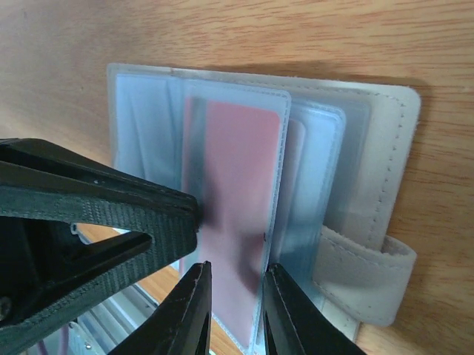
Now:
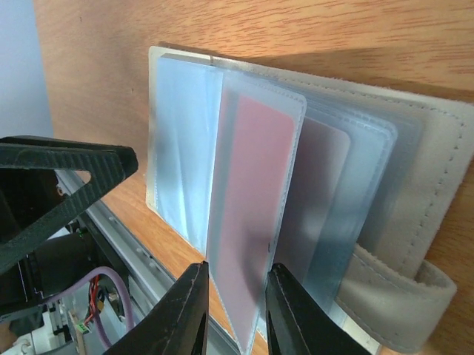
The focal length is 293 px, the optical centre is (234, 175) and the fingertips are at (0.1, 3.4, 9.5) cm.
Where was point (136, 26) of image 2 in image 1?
[86, 24]
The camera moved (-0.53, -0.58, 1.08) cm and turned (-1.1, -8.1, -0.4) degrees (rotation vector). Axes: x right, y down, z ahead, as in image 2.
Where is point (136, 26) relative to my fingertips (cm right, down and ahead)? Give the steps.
Match in image 1: (86, 24)
Lens distortion: small
Corrected for the turn = (86, 24) rotated by (1.1, 8.1, 0.4) degrees = (135, 25)
Disparity in x = 135 − 136 = -1 px, too small to triangulate
Depth ≈ 18.4 cm
Right of the camera ≈ -6.3 cm
Down from the camera ≈ -9.5 cm
From the fingertips = (right, down, depth) − fingertips = (-6.3, -9.5, 18.4) − (0.1, 3.4, 9.5) = (-6.4, -12.9, 8.9) cm
Would closing now pinch that exact spot? no
